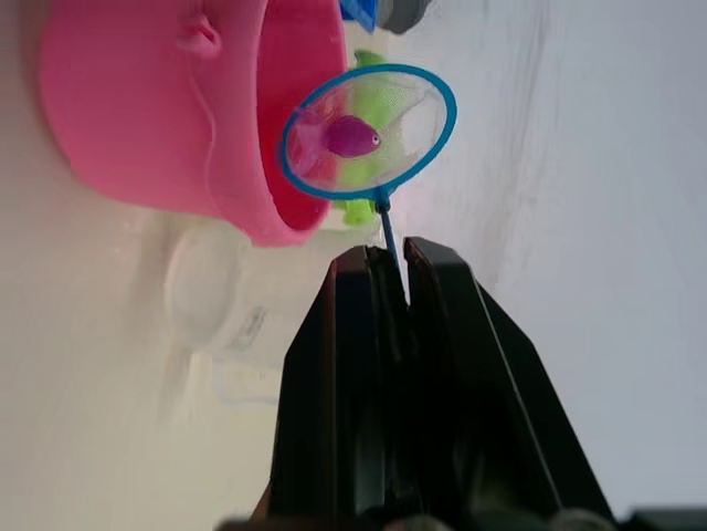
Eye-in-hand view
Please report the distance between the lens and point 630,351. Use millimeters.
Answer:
652 mm
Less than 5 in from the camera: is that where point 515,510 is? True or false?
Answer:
True
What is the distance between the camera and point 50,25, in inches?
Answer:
5.4 in
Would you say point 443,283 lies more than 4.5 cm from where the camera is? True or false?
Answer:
True
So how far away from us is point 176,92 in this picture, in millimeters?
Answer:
131 mm
